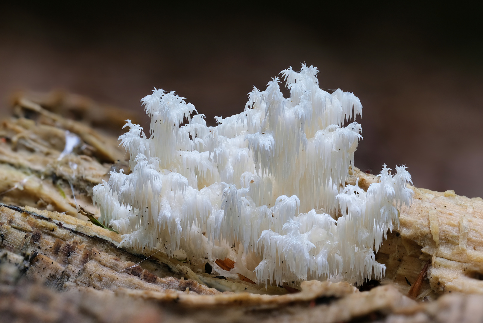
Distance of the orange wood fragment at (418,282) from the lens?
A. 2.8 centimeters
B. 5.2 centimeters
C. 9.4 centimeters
C
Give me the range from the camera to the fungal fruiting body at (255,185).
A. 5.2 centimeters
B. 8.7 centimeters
B
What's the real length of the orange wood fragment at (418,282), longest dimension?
1.1 centimeters
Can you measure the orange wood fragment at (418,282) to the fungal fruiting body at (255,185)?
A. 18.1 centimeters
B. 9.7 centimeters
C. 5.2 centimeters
C
